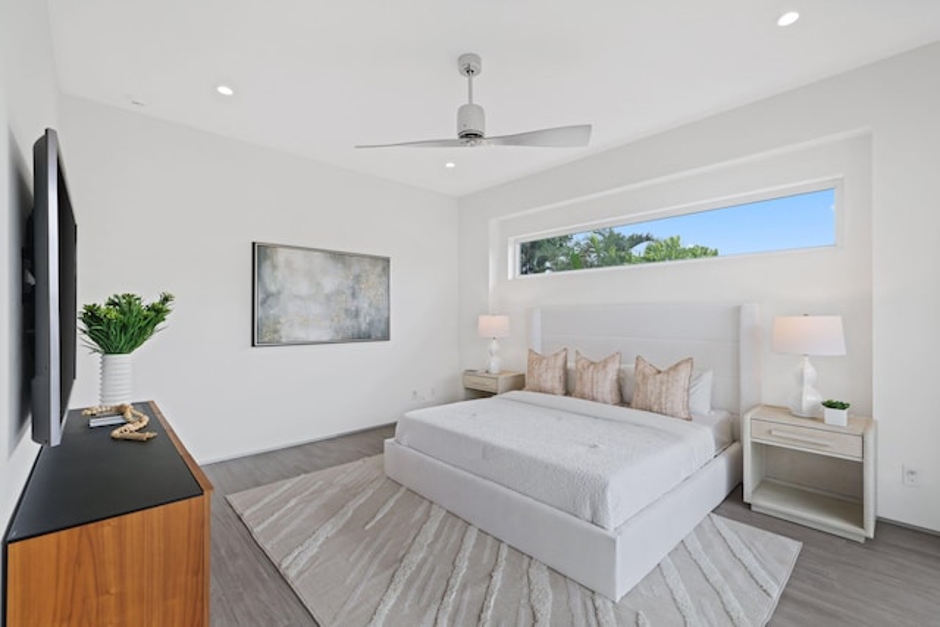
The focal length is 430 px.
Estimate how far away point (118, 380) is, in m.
2.080
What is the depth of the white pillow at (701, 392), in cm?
328.9
